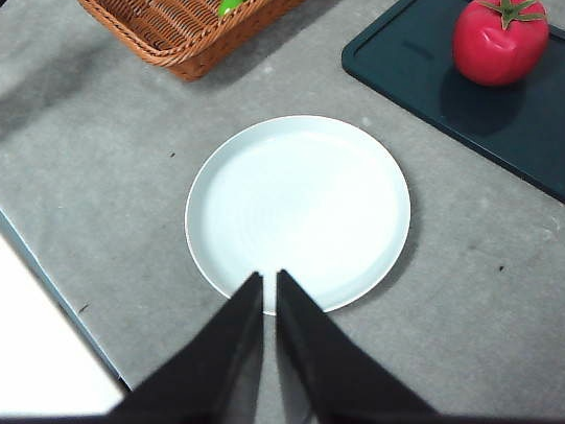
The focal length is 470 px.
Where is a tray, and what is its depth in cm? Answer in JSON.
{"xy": [510, 123], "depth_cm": 41.0}
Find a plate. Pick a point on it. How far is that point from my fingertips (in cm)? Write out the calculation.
Where the fingertips would meet: pixel (271, 286), depth ≈ 12.3 cm
Plate: pixel (298, 209), depth ≈ 40.2 cm
Ahead = object depth − fingertip depth = 40.2 − 12.3 = 27.9 cm
Right of the fingertips ≈ 2.5 cm
Down from the fingertips ≈ 0.2 cm
Distance = √(ahead² + right² + down²) = √(27.9² + 2.5² + 0.2²) = 28.0 cm
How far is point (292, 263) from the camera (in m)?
0.378
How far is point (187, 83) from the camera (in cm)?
51.0
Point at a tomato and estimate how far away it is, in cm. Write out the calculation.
Location: (499, 34)
Edges: (459, 17), (540, 57)
Size in pixels = √((540 − 459)² + (57 − 17)²) = 90 px
True size ≈ 7.3 cm
Distance from the camera = focal length × true size ÷ size in pixels = 470 × 7.3 ÷ 90 = 38.1 cm
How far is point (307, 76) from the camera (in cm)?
48.6
